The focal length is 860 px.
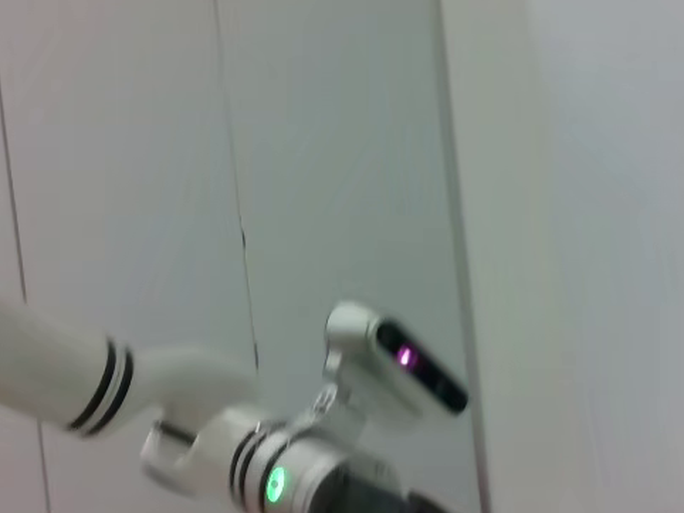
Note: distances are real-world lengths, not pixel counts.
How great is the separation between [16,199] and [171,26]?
385mm

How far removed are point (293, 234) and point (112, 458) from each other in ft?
1.606

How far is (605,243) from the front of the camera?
94.5 cm

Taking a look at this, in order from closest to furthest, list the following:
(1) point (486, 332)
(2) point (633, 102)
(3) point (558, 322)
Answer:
(2) point (633, 102), (3) point (558, 322), (1) point (486, 332)

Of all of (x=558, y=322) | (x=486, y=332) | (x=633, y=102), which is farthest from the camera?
(x=486, y=332)

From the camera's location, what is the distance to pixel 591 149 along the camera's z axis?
960mm

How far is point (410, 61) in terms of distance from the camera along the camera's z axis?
1498mm

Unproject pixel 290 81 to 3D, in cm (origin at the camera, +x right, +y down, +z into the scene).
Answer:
(-8.8, -30.0, 149.2)

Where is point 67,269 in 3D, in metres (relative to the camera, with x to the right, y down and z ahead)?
(-0.459, 0.023, 1.478)

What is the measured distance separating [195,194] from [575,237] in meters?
0.714

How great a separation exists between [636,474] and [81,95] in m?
1.062

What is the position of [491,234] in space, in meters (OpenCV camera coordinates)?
(0.231, -0.034, 1.315)

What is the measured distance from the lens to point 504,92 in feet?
3.970

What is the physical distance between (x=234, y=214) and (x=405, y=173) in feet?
0.996

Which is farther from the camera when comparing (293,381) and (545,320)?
(293,381)

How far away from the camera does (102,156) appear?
4.850ft

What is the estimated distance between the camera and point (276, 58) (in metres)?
1.489

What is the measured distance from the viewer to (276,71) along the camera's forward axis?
4.887 ft

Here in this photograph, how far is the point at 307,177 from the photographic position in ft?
4.917

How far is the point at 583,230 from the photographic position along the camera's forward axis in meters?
0.994

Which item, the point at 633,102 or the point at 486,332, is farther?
the point at 486,332

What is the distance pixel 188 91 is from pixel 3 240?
392 millimetres

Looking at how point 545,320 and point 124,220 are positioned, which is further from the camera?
point 124,220
